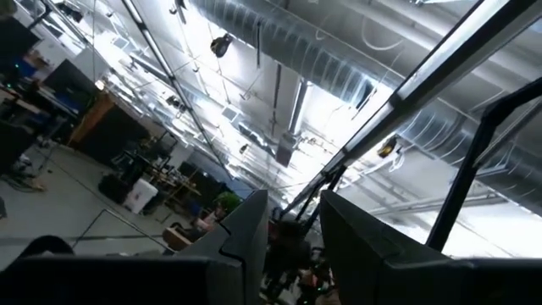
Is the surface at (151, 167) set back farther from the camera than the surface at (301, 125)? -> Yes.
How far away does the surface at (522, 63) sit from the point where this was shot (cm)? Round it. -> 136 centimeters.
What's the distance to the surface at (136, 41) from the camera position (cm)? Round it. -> 423 centimeters.
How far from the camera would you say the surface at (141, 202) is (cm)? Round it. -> 467 centimeters.
